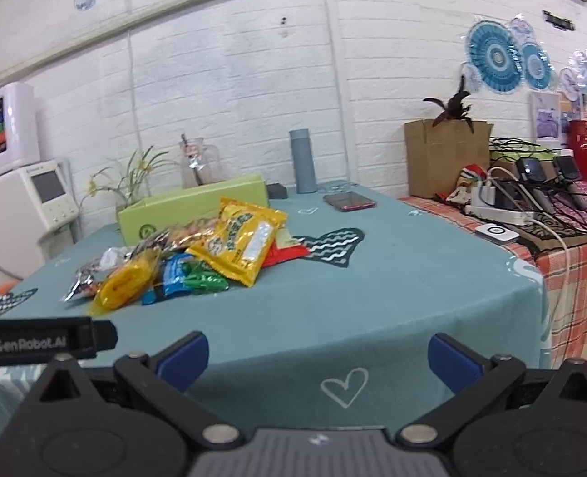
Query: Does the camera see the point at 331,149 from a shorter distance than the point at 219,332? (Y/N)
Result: N
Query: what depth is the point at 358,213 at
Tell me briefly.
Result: 64.8 cm.
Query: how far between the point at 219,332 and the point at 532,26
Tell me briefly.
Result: 167.9 cm
